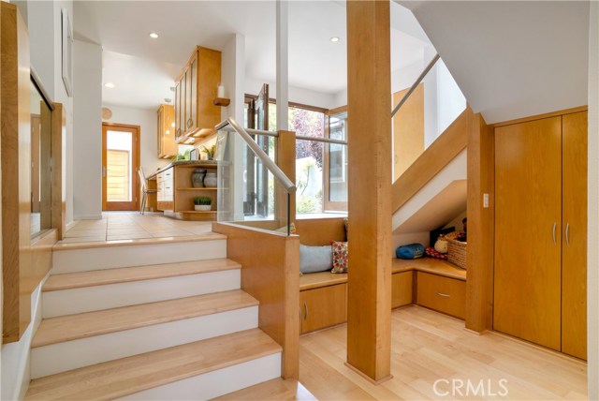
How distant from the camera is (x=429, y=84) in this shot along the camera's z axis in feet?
11.6

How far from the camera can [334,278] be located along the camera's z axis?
9.75 feet

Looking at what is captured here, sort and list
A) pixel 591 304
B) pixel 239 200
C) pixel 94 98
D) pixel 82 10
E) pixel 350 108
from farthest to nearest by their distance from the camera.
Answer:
pixel 94 98 → pixel 82 10 → pixel 239 200 → pixel 350 108 → pixel 591 304

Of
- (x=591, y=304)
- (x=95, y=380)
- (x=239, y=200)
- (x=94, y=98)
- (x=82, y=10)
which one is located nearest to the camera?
(x=591, y=304)

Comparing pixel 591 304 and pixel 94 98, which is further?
pixel 94 98

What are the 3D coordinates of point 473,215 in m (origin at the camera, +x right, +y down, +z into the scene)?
(1.51, 0.13, 2.76)

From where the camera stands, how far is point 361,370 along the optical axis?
2.07 meters

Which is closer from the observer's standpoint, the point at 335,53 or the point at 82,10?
the point at 82,10

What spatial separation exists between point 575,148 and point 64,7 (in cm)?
478

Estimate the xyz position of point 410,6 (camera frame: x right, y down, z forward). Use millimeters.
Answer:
(781, -1367, 2230)

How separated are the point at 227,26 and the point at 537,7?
3698 millimetres

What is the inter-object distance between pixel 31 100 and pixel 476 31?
268 centimetres

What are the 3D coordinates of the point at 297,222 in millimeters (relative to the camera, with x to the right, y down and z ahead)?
(-26, 244, 3520)

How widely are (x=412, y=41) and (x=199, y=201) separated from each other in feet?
13.3

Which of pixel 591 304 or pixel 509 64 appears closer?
pixel 591 304

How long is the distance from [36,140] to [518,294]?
354 cm

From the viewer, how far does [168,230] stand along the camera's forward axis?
321 cm

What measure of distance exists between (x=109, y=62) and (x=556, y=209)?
674 centimetres

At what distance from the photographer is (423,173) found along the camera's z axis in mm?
3264

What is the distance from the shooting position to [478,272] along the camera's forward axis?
2.74 metres

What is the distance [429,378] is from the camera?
2047 millimetres

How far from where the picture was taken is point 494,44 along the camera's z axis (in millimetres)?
2223

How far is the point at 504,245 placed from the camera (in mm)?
2709
